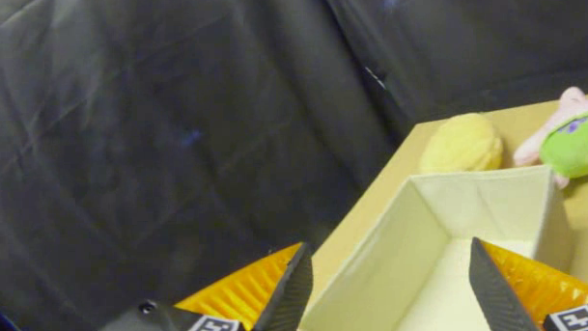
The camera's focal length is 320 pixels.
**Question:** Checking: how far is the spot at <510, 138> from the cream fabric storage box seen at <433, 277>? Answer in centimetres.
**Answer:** About 37.1 centimetres.

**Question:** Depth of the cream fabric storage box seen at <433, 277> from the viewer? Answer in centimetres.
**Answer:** About 40.1 centimetres.

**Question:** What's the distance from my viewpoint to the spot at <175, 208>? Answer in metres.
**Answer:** About 0.730 metres.

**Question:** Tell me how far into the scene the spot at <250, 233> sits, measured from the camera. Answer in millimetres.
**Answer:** About 802 millimetres.

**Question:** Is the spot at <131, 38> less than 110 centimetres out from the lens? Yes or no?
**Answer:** Yes.

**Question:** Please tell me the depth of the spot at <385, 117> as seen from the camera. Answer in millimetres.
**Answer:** About 988 millimetres.

